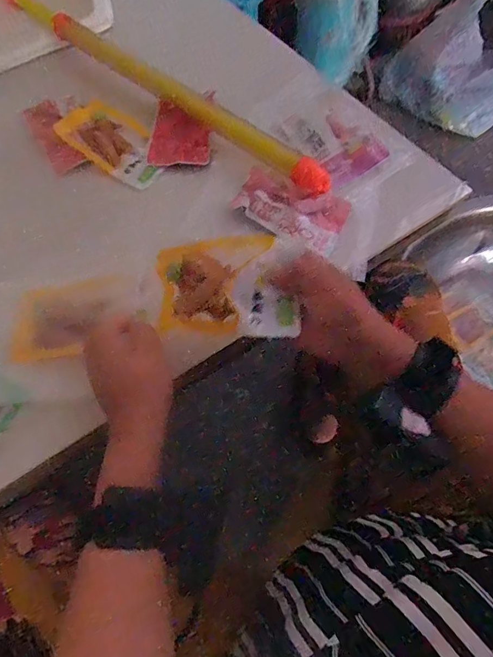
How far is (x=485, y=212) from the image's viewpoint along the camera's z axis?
0.811 metres

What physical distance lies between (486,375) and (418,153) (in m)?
0.516

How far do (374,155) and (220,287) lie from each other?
0.266 m

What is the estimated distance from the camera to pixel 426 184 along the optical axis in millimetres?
441

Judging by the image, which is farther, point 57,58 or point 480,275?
point 480,275

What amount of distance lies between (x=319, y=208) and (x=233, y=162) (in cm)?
11.4

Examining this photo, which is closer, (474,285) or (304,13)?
(474,285)

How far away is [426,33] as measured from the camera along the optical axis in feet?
3.325

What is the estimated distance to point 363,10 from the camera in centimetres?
92.9

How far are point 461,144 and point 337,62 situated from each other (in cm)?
37.4

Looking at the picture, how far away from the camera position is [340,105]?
500 mm

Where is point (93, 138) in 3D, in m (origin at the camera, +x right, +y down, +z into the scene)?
(-0.181, -0.224, 0.490)

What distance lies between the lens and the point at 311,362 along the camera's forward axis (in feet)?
1.006

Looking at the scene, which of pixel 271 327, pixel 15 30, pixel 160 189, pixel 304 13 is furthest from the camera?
pixel 304 13

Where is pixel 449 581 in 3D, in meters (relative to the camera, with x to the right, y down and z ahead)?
(0.098, 0.122, 0.200)

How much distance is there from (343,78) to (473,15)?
319 mm

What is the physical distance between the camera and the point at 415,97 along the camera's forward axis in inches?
41.85

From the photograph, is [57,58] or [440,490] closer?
[440,490]

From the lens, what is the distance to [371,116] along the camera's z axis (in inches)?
19.74

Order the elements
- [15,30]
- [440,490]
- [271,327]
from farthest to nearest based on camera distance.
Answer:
1. [15,30]
2. [271,327]
3. [440,490]

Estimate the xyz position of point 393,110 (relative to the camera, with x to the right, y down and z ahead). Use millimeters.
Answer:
(396, -590, 1127)

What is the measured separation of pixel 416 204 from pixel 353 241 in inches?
3.10

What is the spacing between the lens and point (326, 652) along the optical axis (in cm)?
20.3
